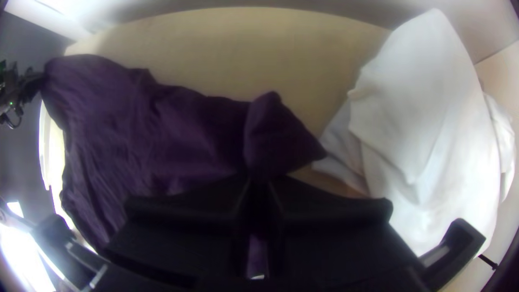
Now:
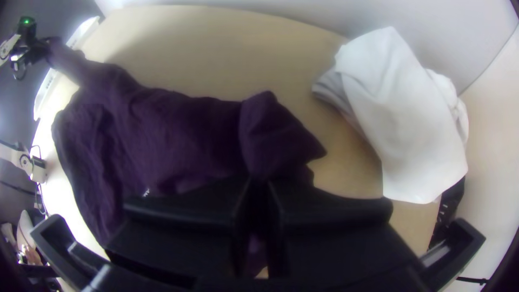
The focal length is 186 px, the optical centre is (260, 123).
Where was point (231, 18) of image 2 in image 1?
[169, 33]
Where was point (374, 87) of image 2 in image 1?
[412, 172]
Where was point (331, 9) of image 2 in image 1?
out of view
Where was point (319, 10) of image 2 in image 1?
out of view
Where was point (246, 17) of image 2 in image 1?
[189, 23]
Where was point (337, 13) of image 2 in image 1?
out of view
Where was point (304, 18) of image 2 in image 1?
out of view
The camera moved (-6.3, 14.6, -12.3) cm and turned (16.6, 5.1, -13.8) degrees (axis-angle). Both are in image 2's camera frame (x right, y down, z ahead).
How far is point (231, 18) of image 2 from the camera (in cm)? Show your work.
In image 1: (169, 33)
Lens distortion: too large to triangulate
Depth by eye ≈ 37.6 cm
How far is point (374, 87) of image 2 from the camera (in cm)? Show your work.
In image 1: (412, 172)
Lens distortion: too large to triangulate
Depth by eye ≈ 22.0 cm
